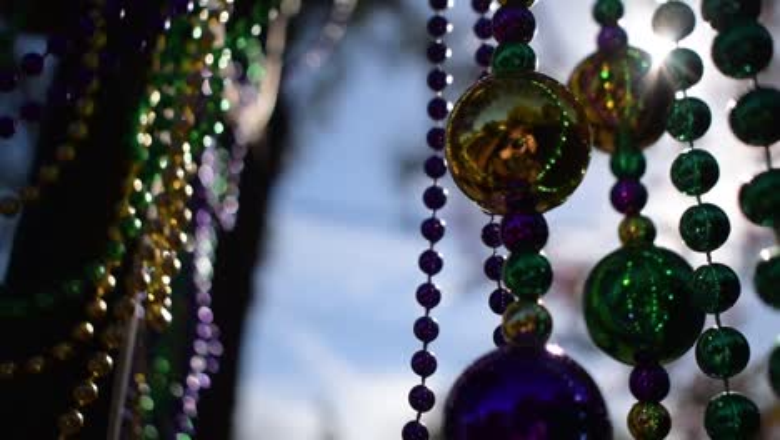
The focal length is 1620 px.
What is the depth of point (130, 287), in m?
0.581
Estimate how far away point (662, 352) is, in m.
0.461
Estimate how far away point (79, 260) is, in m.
0.585
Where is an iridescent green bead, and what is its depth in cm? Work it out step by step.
Pixel: (642, 305)
Edges: (607, 255), (677, 357)
Size in pixels = sqrt((677 - 607)^2 + (357 - 255)^2) = 124 px
True size: about 3.5 cm
Depth = focal length * true size / size in pixels = 1620 * 3.5 / 124 = 45.7 cm
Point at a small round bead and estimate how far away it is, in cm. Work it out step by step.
Pixel: (742, 50)
Edges: (715, 62), (770, 37)
Size in pixels = sqrt((770 - 715)^2 + (62 - 37)^2) = 60 px
True size: about 1.6 cm
Depth = focal length * true size / size in pixels = 1620 * 1.6 / 60 = 43.2 cm
